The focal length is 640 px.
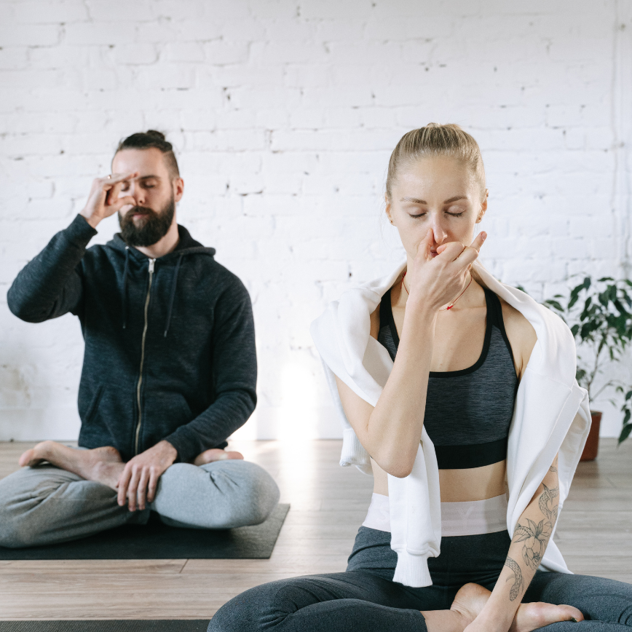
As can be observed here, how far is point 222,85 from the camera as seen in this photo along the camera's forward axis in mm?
3111

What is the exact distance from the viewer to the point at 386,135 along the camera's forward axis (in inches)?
123

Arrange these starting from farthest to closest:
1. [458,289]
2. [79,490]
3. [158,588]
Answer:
[79,490] → [158,588] → [458,289]

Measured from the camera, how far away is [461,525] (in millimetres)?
1107

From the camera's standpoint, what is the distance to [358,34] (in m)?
3.08

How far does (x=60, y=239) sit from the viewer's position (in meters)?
1.82

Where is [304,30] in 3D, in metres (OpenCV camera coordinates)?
(-0.05, -1.37, 3.09)

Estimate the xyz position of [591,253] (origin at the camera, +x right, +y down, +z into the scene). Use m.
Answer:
(1.34, -0.31, 3.11)

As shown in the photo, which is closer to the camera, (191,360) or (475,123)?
(191,360)

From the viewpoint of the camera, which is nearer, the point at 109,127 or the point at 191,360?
the point at 191,360

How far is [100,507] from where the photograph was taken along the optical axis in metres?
1.83

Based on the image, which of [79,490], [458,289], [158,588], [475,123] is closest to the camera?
[458,289]

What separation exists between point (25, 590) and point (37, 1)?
9.09 feet

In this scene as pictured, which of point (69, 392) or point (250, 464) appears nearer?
point (250, 464)

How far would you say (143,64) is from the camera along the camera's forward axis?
3.12 meters

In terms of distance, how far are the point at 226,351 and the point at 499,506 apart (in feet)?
3.78

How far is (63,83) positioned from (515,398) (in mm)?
2840

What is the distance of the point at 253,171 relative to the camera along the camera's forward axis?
3143 millimetres

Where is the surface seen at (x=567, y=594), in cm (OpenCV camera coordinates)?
(40, 44, 101)

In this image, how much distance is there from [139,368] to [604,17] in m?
2.70

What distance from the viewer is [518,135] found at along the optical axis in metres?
3.08

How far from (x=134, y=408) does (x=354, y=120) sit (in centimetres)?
184

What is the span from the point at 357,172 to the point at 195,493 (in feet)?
6.08
